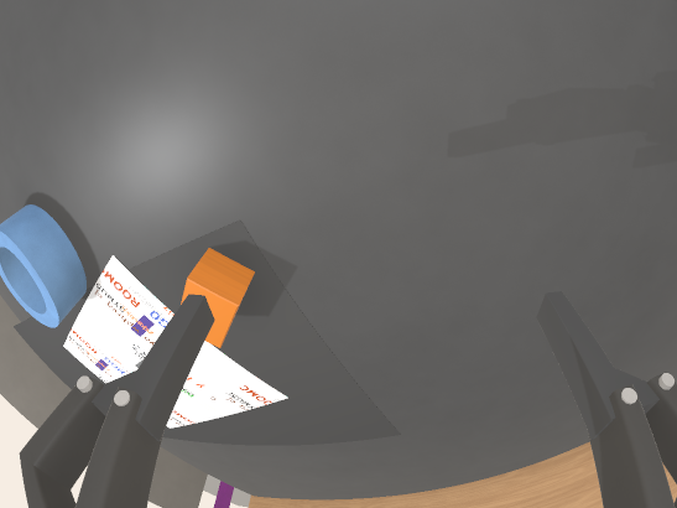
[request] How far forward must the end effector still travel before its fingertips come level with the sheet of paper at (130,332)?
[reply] Approximately 9.7 cm
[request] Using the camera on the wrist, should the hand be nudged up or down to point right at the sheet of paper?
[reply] Down
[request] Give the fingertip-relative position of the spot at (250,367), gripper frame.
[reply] 10.9 cm left, then 17.3 cm down, then 9.6 cm forward
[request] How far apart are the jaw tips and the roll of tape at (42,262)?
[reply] Approximately 28.0 cm
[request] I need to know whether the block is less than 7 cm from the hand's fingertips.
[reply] Nope
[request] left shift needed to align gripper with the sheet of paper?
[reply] Yep
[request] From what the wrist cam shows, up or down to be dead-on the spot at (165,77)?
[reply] Up
